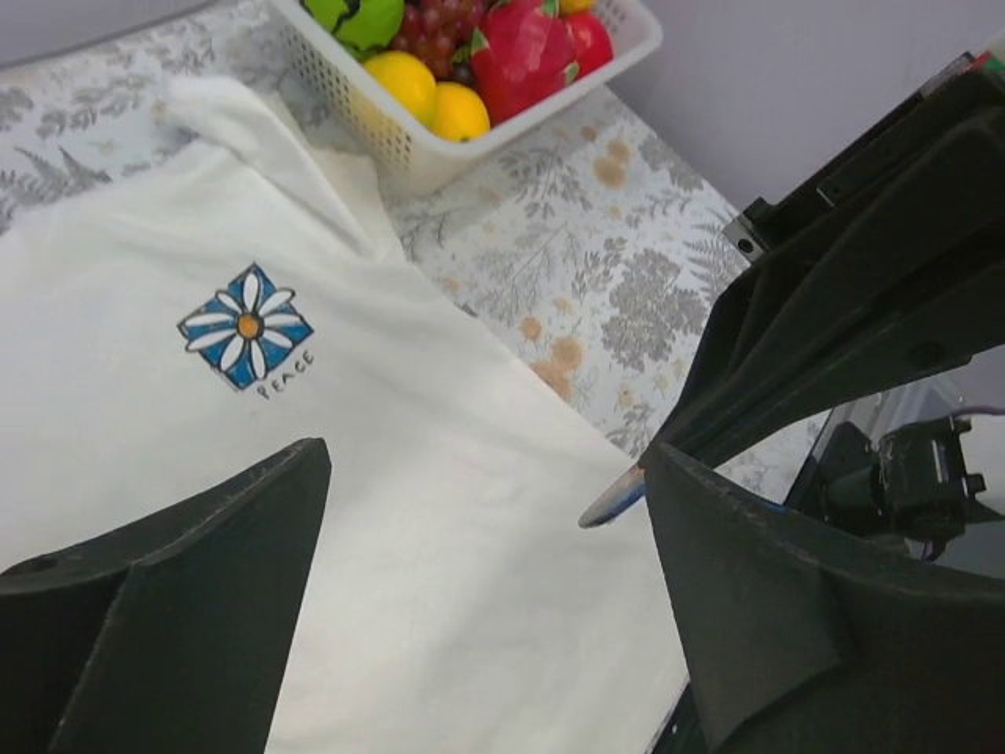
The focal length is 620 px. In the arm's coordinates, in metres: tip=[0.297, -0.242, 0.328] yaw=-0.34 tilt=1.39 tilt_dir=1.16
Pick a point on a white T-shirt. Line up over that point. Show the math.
White T-shirt: at (222, 307)
Spot straight below the gripper: (327, 616)
Error right in the picture ≈ -0.104 m
Error up in the picture ≈ 0.208 m
Picture right, in the arm's axes = (cos(yaw), sin(yaw)) = (cos(-0.34), sin(-0.34)) = (0.943, -0.333)
Picture up, in the arm's axes = (-sin(yaw), cos(yaw)) = (0.333, 0.943)
Move = error right * picture right + error up * picture up = -0.104 * (0.943, -0.333) + 0.208 * (0.333, 0.943) = (-0.029, 0.231) m
Target = tip + move = (0.297, -0.242) + (-0.029, 0.231) = (0.268, -0.011) m
Length of the move = sqrt((-0.029)^2 + 0.231^2) = 0.233 m
Lined up before moving (within 0.02 m)? 0.233 >= 0.02, so no
